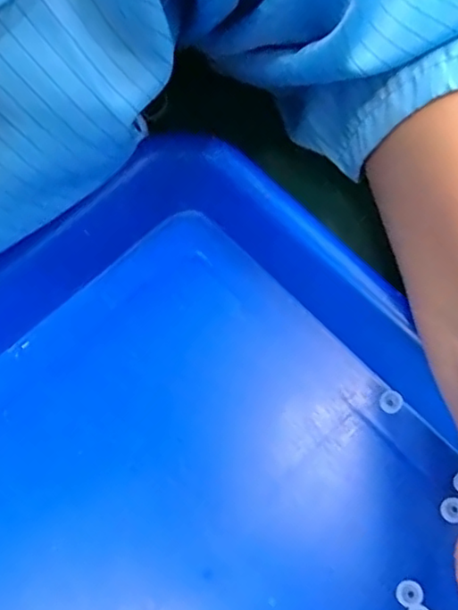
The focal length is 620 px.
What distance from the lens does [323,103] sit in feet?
0.708

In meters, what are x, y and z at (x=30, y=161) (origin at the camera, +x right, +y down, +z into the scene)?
(-0.055, -0.040, 0.177)

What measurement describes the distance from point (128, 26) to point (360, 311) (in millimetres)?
114

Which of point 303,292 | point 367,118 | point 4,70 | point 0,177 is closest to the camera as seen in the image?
point 4,70

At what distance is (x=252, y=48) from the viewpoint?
21.8 centimetres

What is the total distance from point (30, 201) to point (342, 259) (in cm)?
10.1

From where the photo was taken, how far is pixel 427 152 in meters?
0.177

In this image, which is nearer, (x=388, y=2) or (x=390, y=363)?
(x=388, y=2)

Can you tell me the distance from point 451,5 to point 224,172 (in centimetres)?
9.0

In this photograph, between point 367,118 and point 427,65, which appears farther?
point 367,118

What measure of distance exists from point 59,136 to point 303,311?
104 mm

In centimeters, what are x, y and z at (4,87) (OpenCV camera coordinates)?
(-5.6, -5.4, 15.9)

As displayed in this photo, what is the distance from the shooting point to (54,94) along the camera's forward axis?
0.164 meters

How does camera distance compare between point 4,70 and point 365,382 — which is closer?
point 4,70

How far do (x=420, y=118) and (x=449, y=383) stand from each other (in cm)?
7.6

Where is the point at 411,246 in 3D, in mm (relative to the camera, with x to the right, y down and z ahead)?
(55, -18, 188)

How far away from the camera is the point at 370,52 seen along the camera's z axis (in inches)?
7.30

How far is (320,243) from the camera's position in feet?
0.700

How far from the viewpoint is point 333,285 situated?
0.708 ft

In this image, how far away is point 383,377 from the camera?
21.7 cm

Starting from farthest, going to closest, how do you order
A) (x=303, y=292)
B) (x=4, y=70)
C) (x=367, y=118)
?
(x=303, y=292) > (x=367, y=118) > (x=4, y=70)

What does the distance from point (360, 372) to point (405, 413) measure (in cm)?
2.1

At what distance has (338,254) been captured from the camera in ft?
0.694
